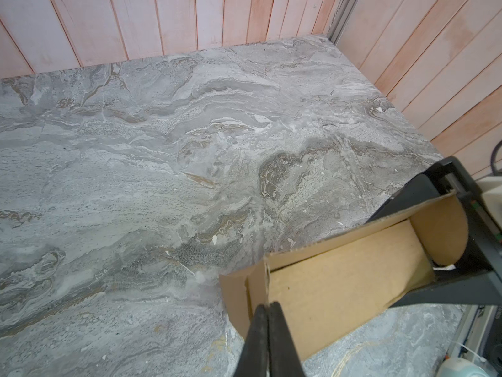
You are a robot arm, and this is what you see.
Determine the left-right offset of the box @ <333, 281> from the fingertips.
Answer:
right: 42 millimetres
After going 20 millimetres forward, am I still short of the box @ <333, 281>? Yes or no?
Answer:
yes
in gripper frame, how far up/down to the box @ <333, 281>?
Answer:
down: 21 millimetres
